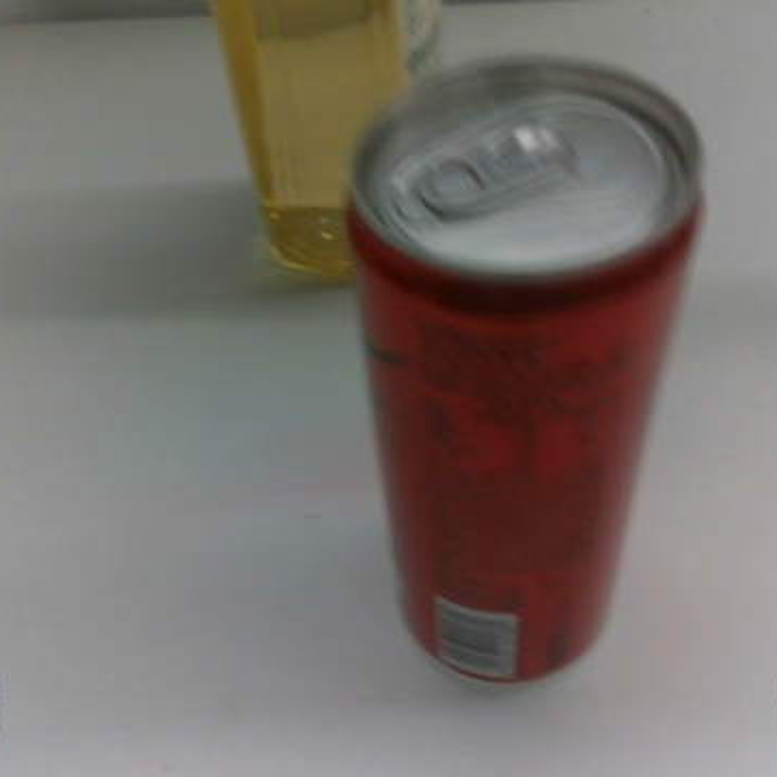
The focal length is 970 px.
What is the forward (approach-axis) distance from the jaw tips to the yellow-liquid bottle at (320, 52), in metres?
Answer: Around 0.190 m.
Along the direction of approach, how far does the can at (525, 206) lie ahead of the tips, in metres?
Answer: Around 0.043 m.
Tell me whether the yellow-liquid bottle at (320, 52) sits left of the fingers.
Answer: Yes.
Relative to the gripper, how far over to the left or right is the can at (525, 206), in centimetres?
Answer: Right 1.9 cm.
